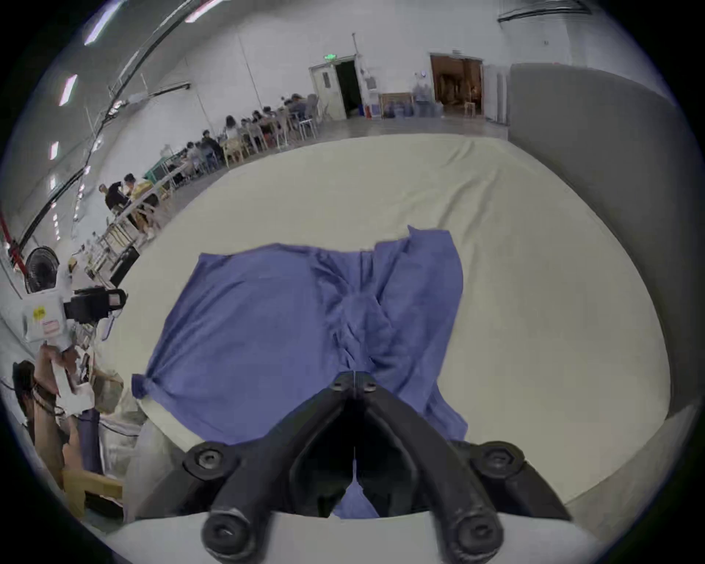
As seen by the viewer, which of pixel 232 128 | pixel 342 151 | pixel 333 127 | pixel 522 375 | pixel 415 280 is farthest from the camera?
pixel 333 127

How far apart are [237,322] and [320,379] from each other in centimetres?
18.7

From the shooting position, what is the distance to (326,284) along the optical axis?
1.120ft

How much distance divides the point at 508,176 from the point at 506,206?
0.233 metres

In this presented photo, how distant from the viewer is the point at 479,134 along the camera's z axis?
2.836 meters

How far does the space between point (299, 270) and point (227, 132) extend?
5.680 metres

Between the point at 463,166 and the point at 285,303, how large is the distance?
69.4 cm

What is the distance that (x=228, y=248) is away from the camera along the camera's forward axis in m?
0.493

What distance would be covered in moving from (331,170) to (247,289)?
1.887 ft

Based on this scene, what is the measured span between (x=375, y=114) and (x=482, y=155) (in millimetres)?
6104

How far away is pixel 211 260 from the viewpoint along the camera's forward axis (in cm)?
46.1

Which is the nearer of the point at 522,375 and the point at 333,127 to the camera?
the point at 522,375

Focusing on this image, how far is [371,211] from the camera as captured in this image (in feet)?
1.525

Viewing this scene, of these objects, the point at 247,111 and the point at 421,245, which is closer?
the point at 421,245

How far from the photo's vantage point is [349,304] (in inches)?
12.03

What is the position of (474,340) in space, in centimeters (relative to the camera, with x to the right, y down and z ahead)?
(15.7, 7.6, 23.3)

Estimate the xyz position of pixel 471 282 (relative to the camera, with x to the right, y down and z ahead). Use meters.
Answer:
(0.184, 0.000, 0.291)

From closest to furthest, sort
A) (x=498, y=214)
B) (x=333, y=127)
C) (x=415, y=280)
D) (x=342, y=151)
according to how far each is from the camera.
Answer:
1. (x=415, y=280)
2. (x=498, y=214)
3. (x=342, y=151)
4. (x=333, y=127)

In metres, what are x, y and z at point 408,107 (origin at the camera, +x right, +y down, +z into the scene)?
(1.526, -4.798, 4.268)

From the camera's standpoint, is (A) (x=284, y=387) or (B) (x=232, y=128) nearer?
(A) (x=284, y=387)

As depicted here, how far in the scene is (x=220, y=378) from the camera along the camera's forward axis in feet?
0.853

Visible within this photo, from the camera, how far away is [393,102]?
170.45 inches

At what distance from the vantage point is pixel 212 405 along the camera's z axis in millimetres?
231
